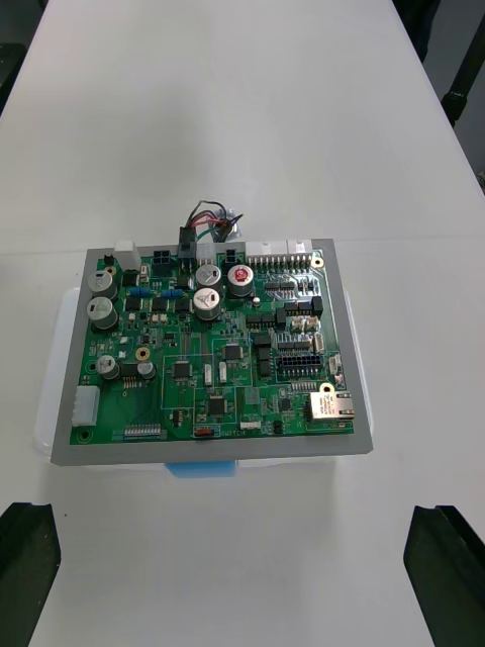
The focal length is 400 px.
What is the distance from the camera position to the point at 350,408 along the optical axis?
0.751ft

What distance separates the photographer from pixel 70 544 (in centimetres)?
34.0

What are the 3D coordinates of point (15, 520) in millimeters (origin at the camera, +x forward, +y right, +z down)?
(87, -49, 43)

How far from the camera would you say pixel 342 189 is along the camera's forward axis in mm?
542

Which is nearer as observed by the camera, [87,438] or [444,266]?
[87,438]

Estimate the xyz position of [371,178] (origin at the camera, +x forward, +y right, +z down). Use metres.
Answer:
(0.552, 0.188, -0.204)

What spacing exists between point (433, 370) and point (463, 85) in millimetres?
765

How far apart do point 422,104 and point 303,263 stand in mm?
523

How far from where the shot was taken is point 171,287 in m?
0.289

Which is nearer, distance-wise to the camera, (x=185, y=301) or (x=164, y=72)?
(x=185, y=301)

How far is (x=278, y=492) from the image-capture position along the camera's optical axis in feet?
1.173

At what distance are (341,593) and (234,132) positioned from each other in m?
0.595

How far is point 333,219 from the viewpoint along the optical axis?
0.515m

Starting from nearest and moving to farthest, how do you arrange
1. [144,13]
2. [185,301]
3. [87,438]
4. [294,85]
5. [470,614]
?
1. [470,614]
2. [87,438]
3. [185,301]
4. [294,85]
5. [144,13]

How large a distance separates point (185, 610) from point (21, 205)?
1.702ft

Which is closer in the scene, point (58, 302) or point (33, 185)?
point (58, 302)

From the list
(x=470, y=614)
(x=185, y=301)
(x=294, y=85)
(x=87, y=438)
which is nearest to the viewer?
(x=470, y=614)

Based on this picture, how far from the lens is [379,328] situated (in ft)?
1.430

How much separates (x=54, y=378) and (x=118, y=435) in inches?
3.64

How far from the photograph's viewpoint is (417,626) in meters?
0.306

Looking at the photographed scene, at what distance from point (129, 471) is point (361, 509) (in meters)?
0.212

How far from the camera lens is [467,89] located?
85.0 centimetres

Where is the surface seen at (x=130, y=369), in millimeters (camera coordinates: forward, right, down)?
(255, -68, 29)
